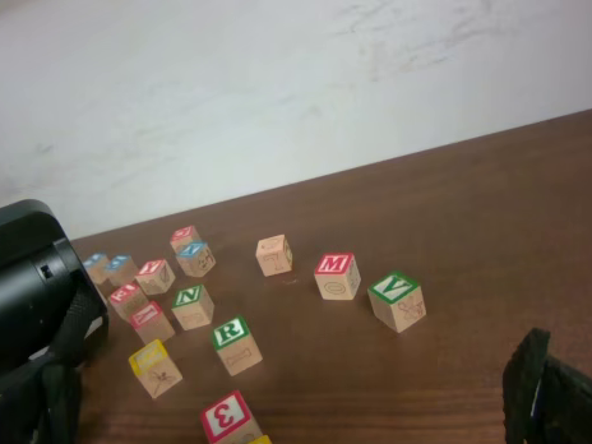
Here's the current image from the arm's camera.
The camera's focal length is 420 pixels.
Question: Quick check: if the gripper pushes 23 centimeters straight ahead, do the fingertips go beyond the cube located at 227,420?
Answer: yes

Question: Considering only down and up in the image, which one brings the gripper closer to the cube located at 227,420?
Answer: down

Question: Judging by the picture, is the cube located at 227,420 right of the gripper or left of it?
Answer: left

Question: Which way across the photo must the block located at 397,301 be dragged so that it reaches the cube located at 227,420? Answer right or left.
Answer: left

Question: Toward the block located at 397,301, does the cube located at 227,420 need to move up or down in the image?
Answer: up

